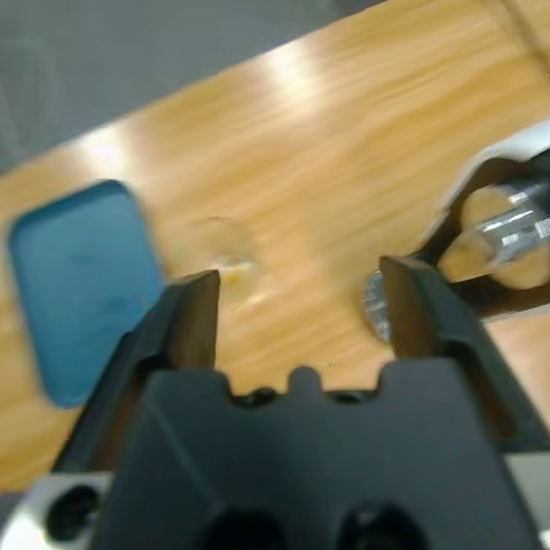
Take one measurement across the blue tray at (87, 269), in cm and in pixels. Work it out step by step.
Physical span ≈ 16.0 cm
Edge pixels: (23, 310), (161, 274)
Span in pixels = √((161 − 23)² + (310 − 274)²) = 143 px
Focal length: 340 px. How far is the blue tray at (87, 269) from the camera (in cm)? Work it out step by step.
Distance from the camera = focal length × physical span / span in pixels = 340 × 16.0 / 143 = 38.0 cm
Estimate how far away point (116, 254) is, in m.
0.391
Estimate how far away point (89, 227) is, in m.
0.399
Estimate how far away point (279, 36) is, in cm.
132.9
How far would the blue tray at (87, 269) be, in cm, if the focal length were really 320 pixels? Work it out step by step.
Distance from the camera = focal length × physical span / span in pixels = 320 × 16.0 / 143 = 35.8 cm
